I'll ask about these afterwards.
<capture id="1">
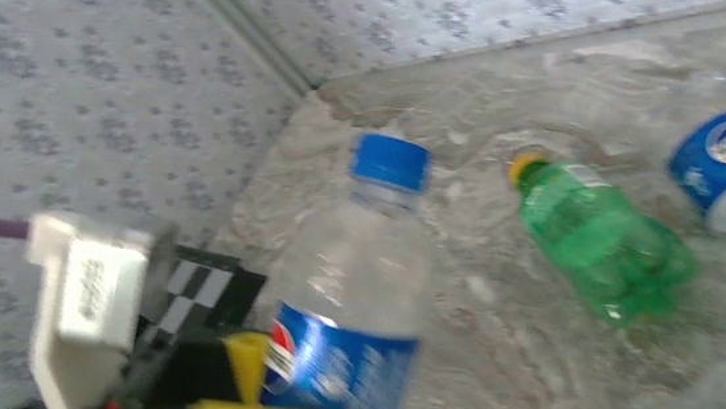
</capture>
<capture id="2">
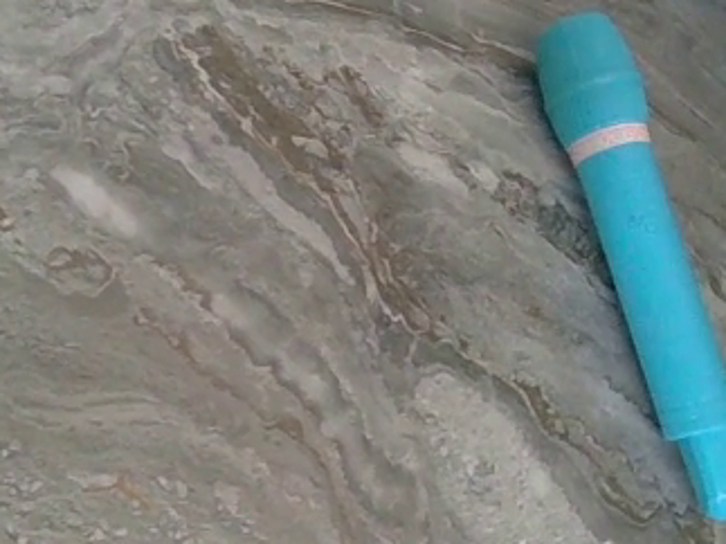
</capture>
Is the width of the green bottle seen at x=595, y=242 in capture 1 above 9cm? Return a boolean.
false
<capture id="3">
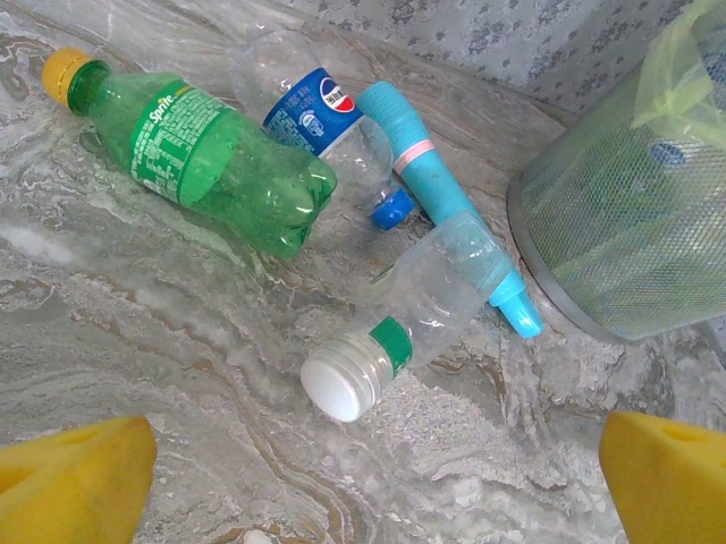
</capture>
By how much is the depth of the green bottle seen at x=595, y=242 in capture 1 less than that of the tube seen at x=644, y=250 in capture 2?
11.1cm
